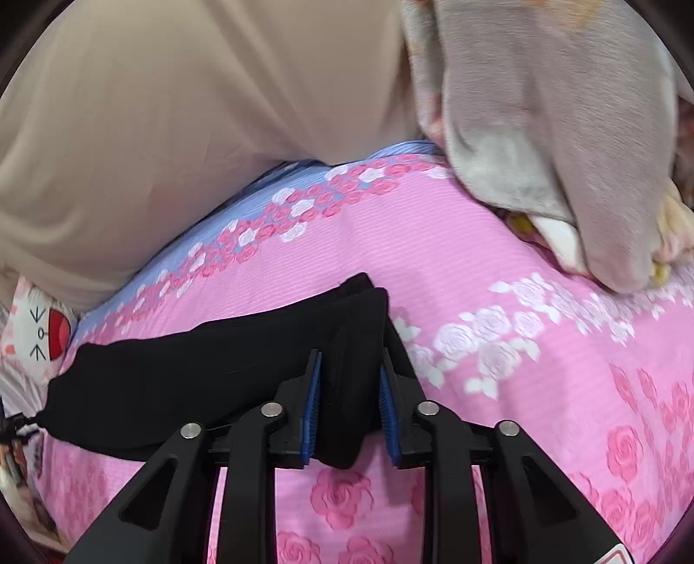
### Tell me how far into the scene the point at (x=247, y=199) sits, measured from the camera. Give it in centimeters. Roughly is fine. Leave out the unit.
47

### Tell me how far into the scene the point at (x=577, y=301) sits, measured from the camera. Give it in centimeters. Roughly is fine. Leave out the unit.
15

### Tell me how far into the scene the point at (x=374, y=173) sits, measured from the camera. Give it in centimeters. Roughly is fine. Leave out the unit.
36

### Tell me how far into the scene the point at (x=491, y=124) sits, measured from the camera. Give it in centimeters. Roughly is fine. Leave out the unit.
20

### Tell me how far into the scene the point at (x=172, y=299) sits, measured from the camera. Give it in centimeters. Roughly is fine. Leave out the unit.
38

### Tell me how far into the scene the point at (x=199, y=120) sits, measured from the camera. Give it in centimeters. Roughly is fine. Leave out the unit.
29

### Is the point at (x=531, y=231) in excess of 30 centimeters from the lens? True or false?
False

